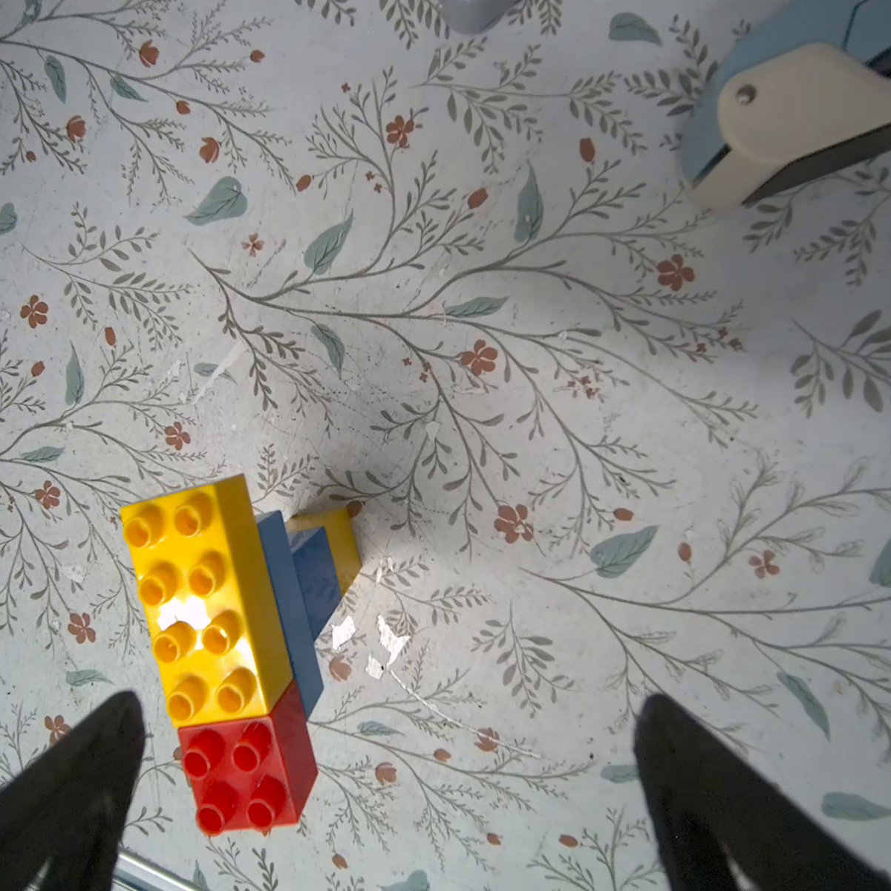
**Question:** You're looking through the wrist camera. How would you move to aim straight at the yellow lego brick at (189, 533)? Give it in mm.
**Answer:** Left: 59mm; up: 2mm

**Question:** Compute the distance from the fingertips to the blue brick at (269, 524). Give it in mm.
**Answer:** About 88mm

